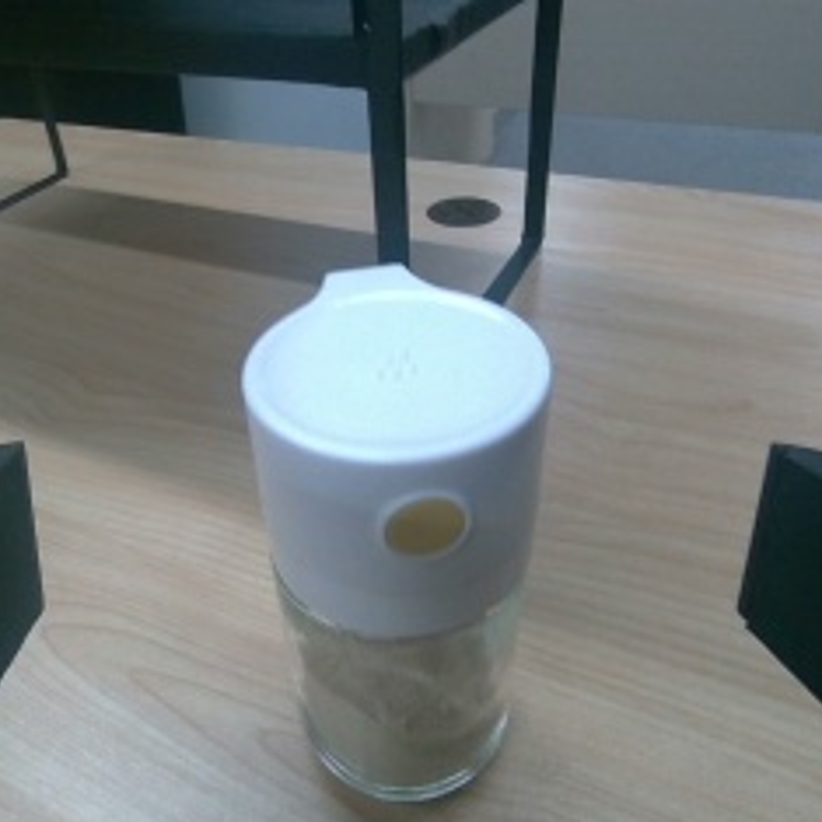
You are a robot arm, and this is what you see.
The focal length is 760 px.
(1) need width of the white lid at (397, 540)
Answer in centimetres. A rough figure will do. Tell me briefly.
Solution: Measured across, the white lid at (397, 540) comes to 6 cm.
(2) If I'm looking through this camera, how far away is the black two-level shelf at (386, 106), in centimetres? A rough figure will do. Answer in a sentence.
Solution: The estimated depth of the black two-level shelf at (386, 106) from the camera is 27 cm.
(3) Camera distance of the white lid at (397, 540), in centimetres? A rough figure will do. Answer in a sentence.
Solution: In this image, the depth of the white lid at (397, 540) is roughly 15 cm.
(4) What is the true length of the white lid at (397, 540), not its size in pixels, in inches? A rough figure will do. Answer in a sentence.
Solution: Measured end to end, the white lid at (397, 540) is approximately 4 in.
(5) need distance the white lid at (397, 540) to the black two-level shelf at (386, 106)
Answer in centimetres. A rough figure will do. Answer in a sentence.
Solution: distance from the white lid at (397, 540) to the black two-level shelf at (386, 106) is roughly 18 cm
